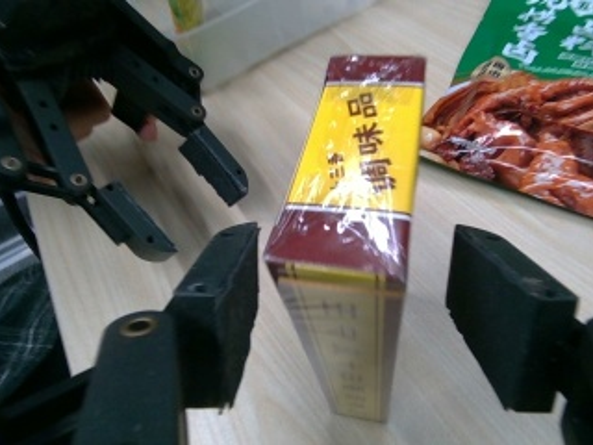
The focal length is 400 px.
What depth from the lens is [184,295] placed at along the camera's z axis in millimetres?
70

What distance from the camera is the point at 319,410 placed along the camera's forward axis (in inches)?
6.46

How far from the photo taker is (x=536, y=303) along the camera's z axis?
6.8 centimetres

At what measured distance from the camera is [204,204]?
9.61 inches

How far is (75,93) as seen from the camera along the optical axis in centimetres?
20.9

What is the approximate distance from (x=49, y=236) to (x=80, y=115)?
0.275 feet

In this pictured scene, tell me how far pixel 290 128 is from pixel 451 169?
0.356ft

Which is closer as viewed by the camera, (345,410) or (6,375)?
(345,410)

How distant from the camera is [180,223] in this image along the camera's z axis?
239 mm

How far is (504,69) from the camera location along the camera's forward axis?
0.253 m

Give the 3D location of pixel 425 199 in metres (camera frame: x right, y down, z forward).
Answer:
(0.071, -0.013, 0.217)

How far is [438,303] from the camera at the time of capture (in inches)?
7.13

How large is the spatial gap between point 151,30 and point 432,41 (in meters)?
0.210

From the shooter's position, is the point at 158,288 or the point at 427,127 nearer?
the point at 158,288

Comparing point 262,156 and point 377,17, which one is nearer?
point 262,156

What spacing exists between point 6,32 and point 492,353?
199 mm

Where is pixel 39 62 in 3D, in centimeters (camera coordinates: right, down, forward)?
(-10.4, -6.5, 16.7)
